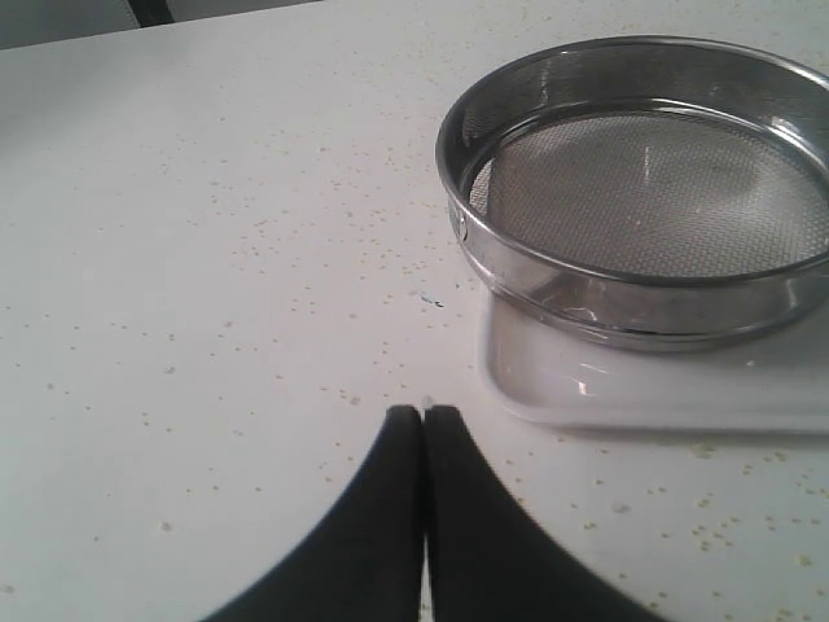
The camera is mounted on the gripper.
Which direction and how far sideways to align the fingertips with the sieve at (x=637, y=180)? (in millimetres)
Answer: Right by 119 mm
Is the white tray at (x=767, y=385) inside 300 mm of the manipulator's finger tips? Return a boolean.
Answer: True
would 200 mm of forward travel leave the gripper short of the sieve at (x=637, y=180)
Return a boolean.
Answer: True
